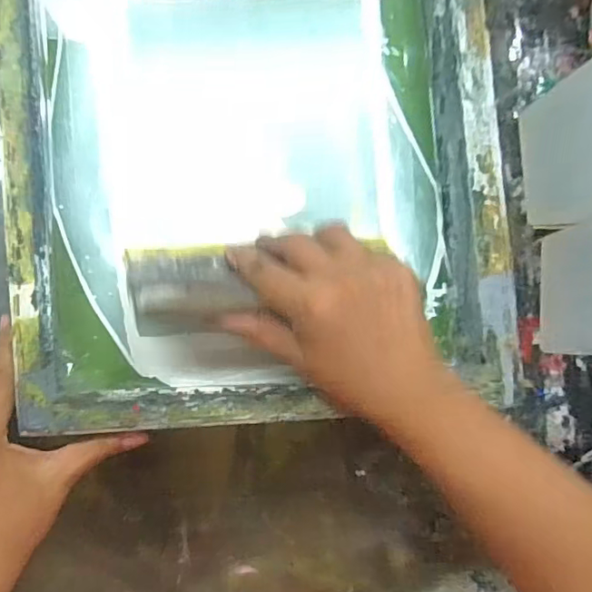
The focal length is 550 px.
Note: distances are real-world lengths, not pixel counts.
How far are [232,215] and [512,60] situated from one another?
0.878 feet

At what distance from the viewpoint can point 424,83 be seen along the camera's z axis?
1.565ft

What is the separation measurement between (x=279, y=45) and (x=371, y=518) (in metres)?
0.425

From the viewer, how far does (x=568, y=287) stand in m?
0.459

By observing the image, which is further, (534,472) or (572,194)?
(572,194)

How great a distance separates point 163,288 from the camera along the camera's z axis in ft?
1.121

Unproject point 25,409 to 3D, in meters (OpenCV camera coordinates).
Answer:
(-0.174, 0.073, 0.319)

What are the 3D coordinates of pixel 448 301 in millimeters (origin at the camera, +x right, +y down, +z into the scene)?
(110, 9, 457)

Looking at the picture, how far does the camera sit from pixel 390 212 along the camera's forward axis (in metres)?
0.466

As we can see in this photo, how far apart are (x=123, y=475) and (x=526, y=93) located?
0.496 m

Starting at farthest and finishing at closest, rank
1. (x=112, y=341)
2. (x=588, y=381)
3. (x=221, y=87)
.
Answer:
(x=588, y=381) → (x=221, y=87) → (x=112, y=341)

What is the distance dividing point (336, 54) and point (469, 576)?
16.67 inches

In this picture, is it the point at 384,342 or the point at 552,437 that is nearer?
the point at 384,342

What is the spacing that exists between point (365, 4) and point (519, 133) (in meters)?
0.160

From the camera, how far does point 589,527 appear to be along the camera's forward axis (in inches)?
12.45

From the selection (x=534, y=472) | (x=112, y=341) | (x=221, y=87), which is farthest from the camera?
(x=221, y=87)

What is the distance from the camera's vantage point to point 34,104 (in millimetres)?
355

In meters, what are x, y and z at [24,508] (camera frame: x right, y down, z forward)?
(-0.175, 0.137, 0.312)

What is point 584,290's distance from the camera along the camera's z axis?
1.463 feet

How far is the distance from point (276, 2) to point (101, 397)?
335 mm

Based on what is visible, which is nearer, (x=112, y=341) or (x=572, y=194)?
(x=112, y=341)

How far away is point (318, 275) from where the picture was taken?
1.107ft

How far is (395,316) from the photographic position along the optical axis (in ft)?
1.136
